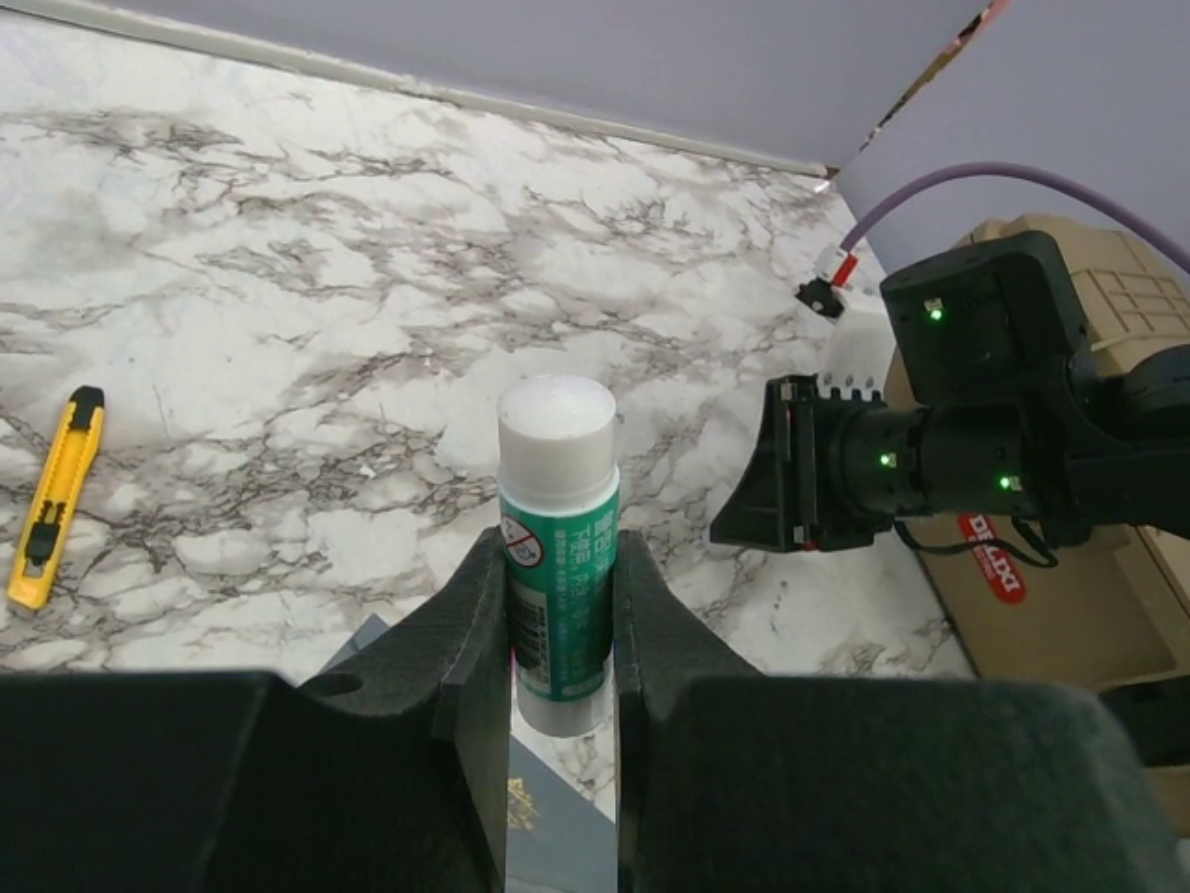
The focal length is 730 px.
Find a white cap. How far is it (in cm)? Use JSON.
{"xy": [555, 417], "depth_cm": 10.5}
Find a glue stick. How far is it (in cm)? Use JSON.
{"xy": [560, 475], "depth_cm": 10.6}
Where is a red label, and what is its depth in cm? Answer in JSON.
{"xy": [1001, 575], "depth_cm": 55.3}
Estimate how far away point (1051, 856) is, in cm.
3.0
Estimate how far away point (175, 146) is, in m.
0.428
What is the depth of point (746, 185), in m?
0.761
